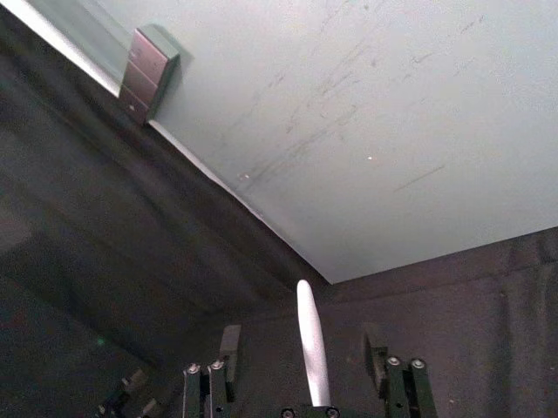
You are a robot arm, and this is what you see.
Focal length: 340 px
[request] how far the spot at (x=271, y=351) from the spot at (x=330, y=97)
[A] 1005 millimeters
[B] 461 millimeters
[reply] B
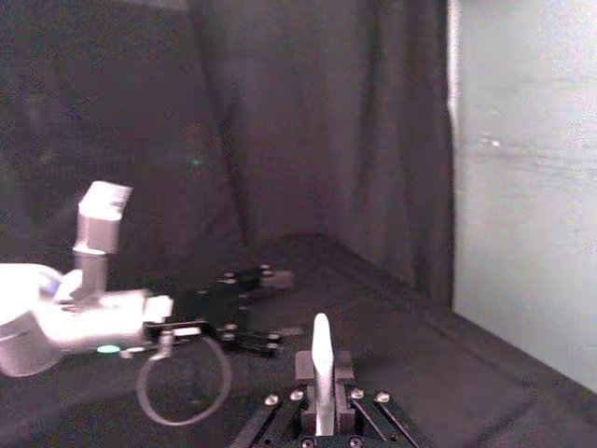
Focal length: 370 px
[request] how far the spot at (x=18, y=245) from the spot at (x=288, y=116)
[A] 598 millimeters
[B] 886 millimeters
[reply] A
